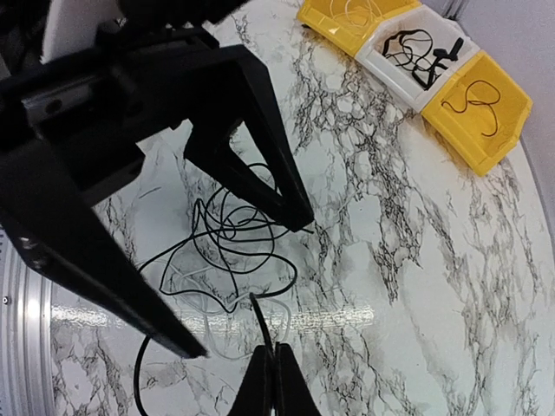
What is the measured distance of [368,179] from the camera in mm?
341

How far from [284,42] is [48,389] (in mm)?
574

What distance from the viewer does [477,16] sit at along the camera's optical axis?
0.462 m

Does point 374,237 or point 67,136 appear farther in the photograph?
point 374,237

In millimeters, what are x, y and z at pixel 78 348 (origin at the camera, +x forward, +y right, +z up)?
(253, -209, -156)

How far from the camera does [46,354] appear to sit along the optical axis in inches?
9.73

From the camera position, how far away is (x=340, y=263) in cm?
30.5

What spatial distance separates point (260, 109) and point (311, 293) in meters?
0.220

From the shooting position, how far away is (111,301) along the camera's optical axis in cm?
8.6

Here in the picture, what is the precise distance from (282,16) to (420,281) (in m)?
0.461

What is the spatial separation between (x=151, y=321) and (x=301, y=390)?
4.4cm

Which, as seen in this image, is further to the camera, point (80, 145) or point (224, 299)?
point (224, 299)

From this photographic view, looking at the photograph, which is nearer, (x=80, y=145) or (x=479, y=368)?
(x=80, y=145)

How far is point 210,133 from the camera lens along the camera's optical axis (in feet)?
0.470

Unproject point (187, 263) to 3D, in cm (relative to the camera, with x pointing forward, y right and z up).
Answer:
(29.6, -8.5, -5.9)

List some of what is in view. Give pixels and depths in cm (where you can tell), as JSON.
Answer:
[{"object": "marble table", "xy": [416, 286], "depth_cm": 30.0}, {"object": "cables", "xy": [232, 232]}]

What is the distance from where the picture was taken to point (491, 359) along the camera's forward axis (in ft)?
0.881

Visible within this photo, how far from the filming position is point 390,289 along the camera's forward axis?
0.297 meters
